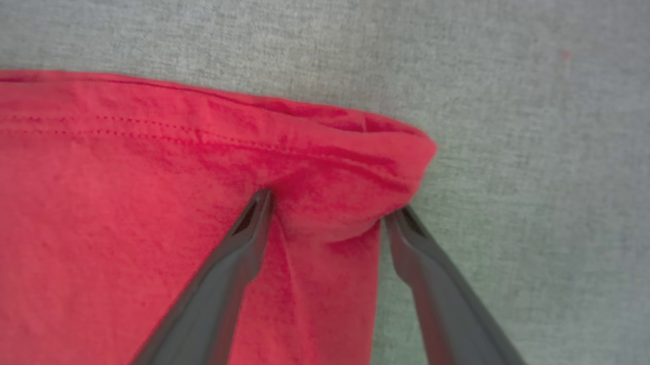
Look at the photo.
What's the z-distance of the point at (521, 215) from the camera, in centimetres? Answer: 10.8 centimetres
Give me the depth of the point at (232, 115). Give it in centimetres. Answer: 10.8 centimetres
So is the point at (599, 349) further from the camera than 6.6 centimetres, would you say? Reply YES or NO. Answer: YES
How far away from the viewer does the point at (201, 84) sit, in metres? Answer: 0.108 metres
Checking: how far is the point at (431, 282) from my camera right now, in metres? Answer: 0.071 metres
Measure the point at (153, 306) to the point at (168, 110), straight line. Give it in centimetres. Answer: 8.0 centimetres
